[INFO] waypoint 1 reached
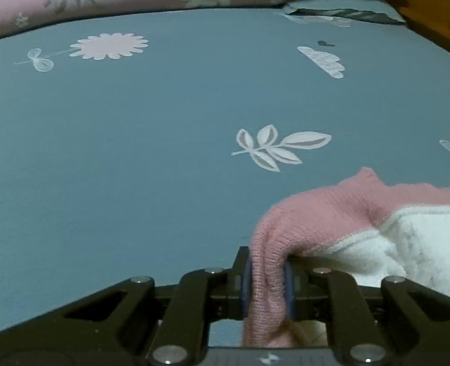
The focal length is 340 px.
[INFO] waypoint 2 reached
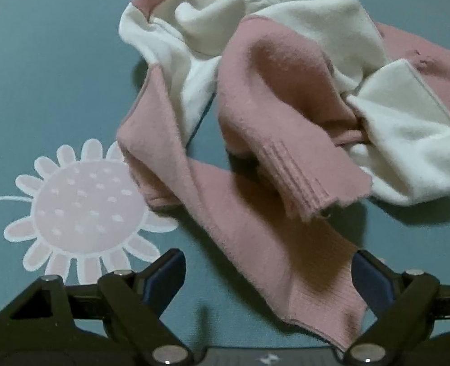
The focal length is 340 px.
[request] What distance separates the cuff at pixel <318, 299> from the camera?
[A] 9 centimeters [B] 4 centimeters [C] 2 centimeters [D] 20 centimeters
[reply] [D] 20 centimeters
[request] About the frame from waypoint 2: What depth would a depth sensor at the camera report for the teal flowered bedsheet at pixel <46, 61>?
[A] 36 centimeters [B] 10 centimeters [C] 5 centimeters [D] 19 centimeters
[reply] [A] 36 centimeters
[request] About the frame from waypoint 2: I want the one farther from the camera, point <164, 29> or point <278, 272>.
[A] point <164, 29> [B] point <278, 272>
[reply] [A] point <164, 29>
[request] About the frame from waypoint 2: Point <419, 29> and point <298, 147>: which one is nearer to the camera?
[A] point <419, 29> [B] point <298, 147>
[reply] [B] point <298, 147>
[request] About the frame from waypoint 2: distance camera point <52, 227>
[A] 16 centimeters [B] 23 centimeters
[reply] [B] 23 centimeters
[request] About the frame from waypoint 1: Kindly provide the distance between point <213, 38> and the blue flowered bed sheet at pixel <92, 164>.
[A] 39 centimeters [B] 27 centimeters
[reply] [A] 39 centimeters
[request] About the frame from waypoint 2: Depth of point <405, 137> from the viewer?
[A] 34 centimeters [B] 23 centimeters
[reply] [B] 23 centimeters
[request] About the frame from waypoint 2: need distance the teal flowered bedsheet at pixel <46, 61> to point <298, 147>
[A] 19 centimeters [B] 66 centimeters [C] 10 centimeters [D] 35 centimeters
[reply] [D] 35 centimeters
